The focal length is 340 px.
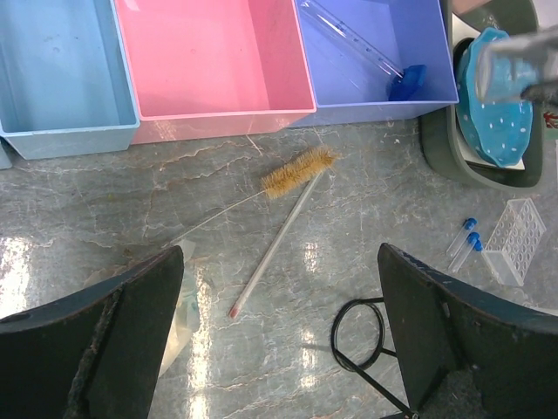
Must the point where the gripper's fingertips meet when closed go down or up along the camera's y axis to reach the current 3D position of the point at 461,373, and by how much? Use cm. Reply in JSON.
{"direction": "down", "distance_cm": 2.0}

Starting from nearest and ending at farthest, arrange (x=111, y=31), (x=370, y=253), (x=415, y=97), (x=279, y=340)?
(x=111, y=31) < (x=279, y=340) < (x=370, y=253) < (x=415, y=97)

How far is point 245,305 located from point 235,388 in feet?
0.25

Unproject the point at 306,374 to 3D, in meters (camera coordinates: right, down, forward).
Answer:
(0.024, 0.173, 0.361)

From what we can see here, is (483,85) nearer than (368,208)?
Yes

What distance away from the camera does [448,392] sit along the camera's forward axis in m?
0.09

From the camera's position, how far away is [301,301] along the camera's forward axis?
363 millimetres

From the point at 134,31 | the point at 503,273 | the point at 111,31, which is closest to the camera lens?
the point at 111,31

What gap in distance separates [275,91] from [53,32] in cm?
18.8

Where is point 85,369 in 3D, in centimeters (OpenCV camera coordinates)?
(-4.4, 3.5, 7.6)

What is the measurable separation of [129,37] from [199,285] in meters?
0.22

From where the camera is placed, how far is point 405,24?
0.45 m

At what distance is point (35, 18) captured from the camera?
10.03 inches

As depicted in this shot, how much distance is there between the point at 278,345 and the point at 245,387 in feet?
0.16

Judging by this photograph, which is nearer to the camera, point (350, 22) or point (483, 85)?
point (483, 85)

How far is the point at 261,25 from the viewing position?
13.39 inches

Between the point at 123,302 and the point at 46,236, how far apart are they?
208mm

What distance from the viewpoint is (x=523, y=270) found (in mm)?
549

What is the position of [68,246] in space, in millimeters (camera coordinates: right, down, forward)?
(-165, 27, 259)

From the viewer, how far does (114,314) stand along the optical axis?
3.47 inches

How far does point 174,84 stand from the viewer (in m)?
0.31

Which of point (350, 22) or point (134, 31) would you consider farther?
point (350, 22)

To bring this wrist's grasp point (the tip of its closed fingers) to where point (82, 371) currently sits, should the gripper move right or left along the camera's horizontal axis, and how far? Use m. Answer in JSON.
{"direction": "left", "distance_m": 0.043}

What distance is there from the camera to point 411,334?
111 mm

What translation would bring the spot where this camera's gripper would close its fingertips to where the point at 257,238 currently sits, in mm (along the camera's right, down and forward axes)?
(-25, 9, 193)

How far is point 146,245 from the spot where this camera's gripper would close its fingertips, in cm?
18.0

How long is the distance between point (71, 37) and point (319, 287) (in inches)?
12.68
